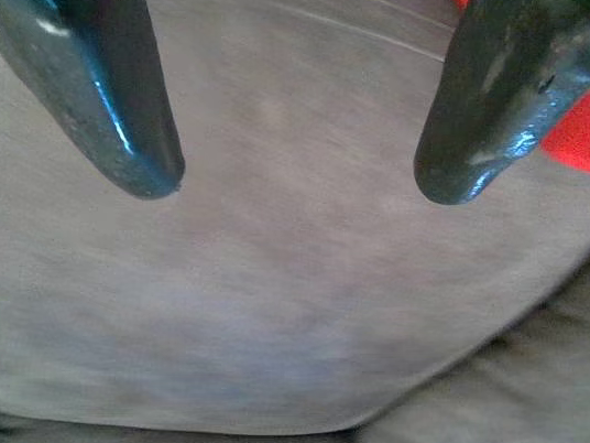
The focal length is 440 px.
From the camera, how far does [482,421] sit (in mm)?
441

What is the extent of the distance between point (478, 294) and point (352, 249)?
0.13 meters

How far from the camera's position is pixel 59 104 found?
0.06 metres

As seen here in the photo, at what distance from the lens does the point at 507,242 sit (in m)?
0.32

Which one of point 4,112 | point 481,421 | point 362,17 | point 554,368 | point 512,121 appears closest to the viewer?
point 512,121

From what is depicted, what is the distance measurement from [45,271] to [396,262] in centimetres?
24.5

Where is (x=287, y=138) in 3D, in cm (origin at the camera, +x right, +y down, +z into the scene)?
(-0.4, -4.8, 24.9)

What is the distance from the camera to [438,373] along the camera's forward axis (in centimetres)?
46.9

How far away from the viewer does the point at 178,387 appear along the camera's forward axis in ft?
1.42

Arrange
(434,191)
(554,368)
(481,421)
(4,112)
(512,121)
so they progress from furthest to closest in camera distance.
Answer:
(481,421) > (554,368) > (4,112) > (434,191) > (512,121)

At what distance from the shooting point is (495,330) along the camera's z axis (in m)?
0.41

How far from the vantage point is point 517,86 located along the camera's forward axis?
61 millimetres

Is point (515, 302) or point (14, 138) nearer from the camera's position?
point (14, 138)

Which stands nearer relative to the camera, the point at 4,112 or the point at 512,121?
the point at 512,121

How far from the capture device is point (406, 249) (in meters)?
0.31

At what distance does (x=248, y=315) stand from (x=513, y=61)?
0.987 ft

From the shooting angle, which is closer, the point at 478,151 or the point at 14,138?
the point at 478,151

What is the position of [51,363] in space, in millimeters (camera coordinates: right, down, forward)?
(-218, 126, 387)

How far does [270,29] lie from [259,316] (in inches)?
8.24

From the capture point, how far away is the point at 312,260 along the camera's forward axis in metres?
0.30

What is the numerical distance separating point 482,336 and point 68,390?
410 mm

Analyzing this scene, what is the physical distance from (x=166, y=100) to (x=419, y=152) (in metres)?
0.06

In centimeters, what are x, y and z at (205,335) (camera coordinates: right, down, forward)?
(-7.3, 9.3, 35.5)
